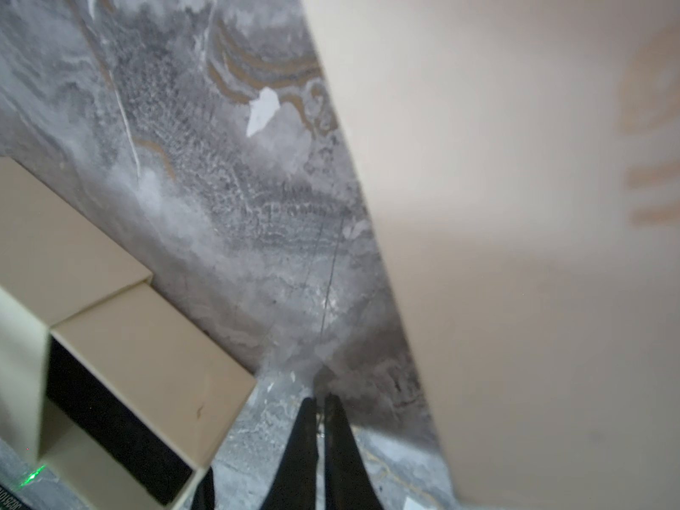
How do point column 248, row 386 and point column 267, row 97 compare, which is closer to the camera? -> Measured from the camera, the closer of point column 248, row 386 and point column 267, row 97 is point column 267, row 97.
How do point column 64, row 258 and point column 352, row 467 compare, which is closer to the camera? -> Measured from the camera, the closer of point column 64, row 258 and point column 352, row 467 is point column 352, row 467.
How do point column 22, row 158 and point column 21, row 239 compare, which is closer to the camera? -> Measured from the camera, the closer of point column 22, row 158 and point column 21, row 239 is point column 21, row 239.
How far off is point column 413, row 421 from whoever took this picture? -> By my estimate, point column 413, row 421 is 9.1 cm from the camera.
